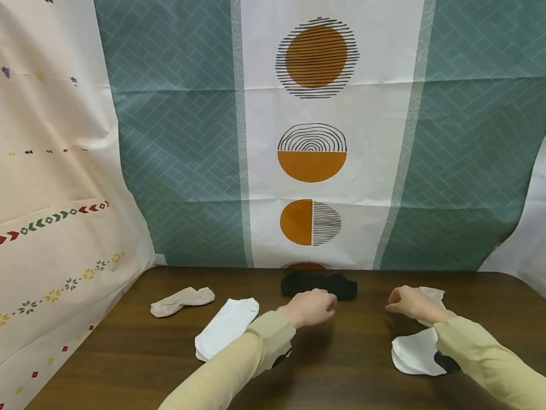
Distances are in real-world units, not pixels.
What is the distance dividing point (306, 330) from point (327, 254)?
228 millimetres

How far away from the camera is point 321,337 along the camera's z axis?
53.9cm

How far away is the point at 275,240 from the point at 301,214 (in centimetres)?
11.0

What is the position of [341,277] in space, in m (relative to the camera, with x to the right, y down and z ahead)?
(0.172, 0.203, 0.679)

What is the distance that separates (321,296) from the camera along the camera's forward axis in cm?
48.8

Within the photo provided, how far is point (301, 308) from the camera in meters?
0.451

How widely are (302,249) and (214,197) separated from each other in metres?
0.276

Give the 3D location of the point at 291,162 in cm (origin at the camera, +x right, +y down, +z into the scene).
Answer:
(4.3, -11.0, 62.4)

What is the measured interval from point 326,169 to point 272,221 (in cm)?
20.0

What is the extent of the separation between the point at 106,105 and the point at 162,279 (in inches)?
19.49

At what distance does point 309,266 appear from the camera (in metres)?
0.751

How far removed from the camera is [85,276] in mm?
570

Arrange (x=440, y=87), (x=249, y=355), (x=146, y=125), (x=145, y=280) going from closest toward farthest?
(x=249, y=355) → (x=440, y=87) → (x=146, y=125) → (x=145, y=280)

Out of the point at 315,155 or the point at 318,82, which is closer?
the point at 318,82

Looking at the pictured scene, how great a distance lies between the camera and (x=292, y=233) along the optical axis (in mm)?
695

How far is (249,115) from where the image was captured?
602 millimetres

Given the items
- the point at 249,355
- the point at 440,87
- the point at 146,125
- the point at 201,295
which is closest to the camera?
the point at 249,355

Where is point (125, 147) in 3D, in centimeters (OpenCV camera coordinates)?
(-32.2, -13.9, 57.7)

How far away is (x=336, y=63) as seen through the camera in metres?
0.520

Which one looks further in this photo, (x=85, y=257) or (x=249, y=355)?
(x=85, y=257)

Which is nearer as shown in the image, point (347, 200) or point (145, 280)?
point (347, 200)

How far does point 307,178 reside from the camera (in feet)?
2.063

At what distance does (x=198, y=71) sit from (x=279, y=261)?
545 millimetres
